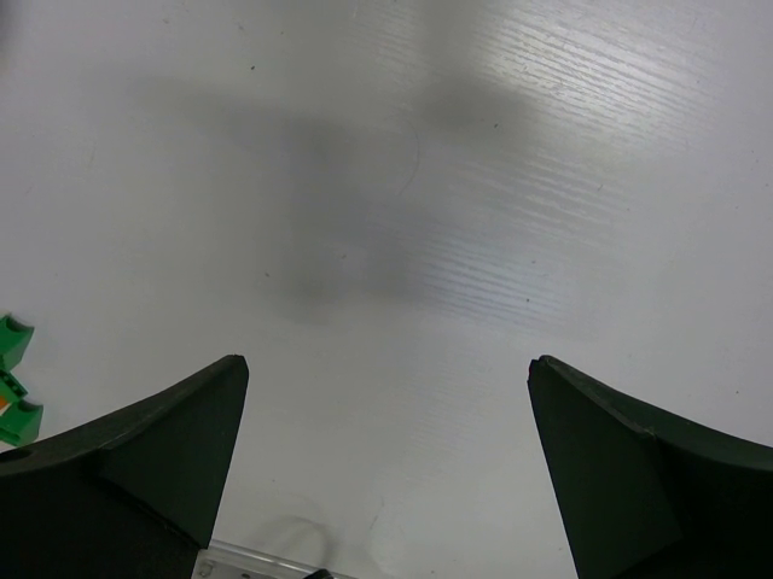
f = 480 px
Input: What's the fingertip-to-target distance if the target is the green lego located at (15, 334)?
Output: ~24.2 cm
